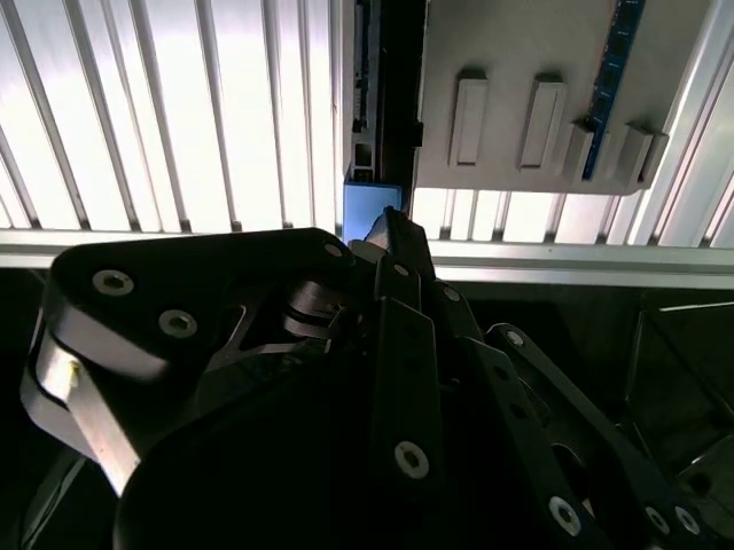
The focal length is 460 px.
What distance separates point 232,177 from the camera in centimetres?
32.5

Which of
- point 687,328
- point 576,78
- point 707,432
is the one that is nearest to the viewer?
point 576,78

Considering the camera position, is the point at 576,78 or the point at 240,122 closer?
the point at 576,78

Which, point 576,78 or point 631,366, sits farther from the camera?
point 631,366

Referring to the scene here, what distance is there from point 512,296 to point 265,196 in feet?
3.750

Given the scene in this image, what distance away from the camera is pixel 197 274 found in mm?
88

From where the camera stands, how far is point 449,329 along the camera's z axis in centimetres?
11.2

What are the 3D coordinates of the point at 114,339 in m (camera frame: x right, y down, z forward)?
(-0.039, 0.011, 0.071)

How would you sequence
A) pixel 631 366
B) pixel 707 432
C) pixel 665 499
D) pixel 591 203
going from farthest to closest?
pixel 707 432 > pixel 631 366 > pixel 591 203 > pixel 665 499

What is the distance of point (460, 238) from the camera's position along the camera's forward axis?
0.344 metres

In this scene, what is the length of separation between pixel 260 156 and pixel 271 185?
2.2 cm

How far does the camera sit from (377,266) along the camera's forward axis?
0.122m

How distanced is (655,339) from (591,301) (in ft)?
0.647

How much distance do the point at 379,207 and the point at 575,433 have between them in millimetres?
95

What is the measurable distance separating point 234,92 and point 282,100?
1.24 inches

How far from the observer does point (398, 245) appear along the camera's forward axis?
141 millimetres

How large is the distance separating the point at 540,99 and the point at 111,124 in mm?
282

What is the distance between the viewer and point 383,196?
16.0 cm

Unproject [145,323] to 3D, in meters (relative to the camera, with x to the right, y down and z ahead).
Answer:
(-0.036, 0.008, 0.073)

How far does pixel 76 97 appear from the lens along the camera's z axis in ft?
0.977

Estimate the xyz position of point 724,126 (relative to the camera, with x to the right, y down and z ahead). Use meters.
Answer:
(0.233, -0.094, 0.292)

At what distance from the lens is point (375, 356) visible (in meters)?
0.085
